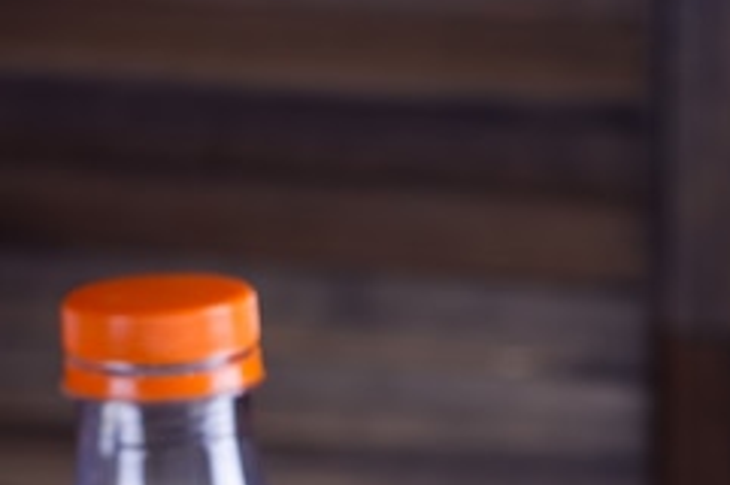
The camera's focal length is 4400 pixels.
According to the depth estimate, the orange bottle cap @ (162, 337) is 86.3 cm from the camera.
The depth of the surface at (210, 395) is 87.5 cm.
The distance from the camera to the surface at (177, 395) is 87.1 cm.
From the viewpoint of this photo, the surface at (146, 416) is 88.9 cm away.
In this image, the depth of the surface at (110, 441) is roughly 89.2 cm.
